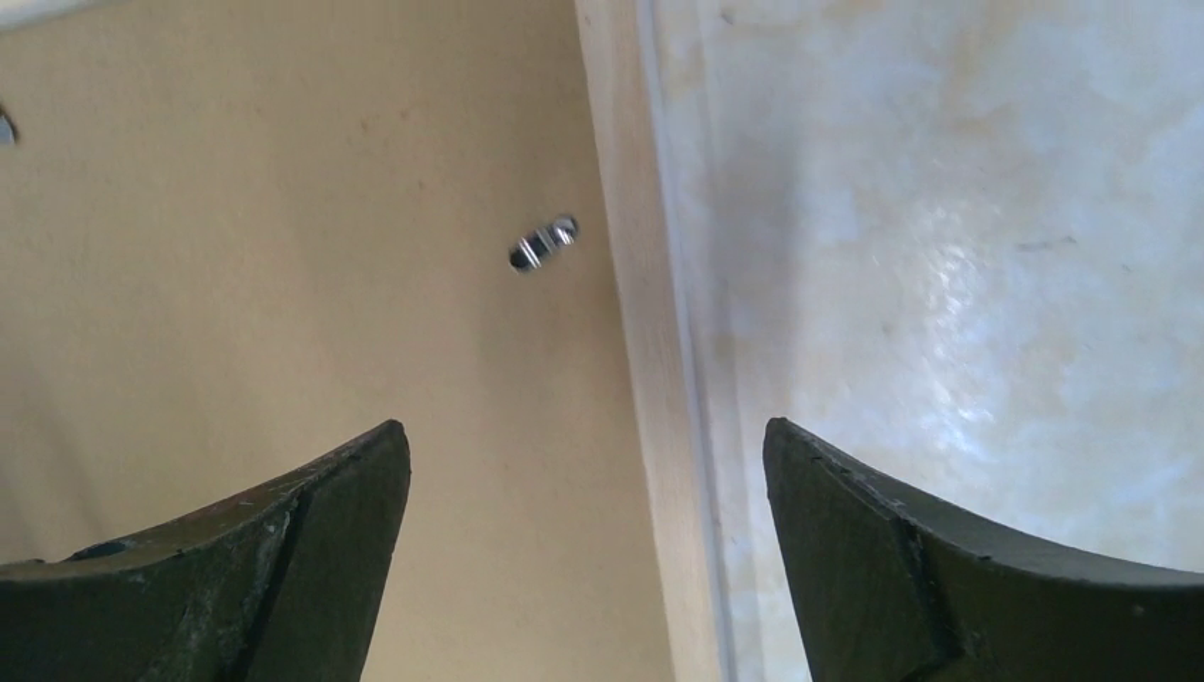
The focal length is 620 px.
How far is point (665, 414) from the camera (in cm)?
19.2
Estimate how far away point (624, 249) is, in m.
0.180
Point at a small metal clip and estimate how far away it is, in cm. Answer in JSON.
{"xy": [554, 235], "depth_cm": 18.4}
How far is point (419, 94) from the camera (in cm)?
18.1
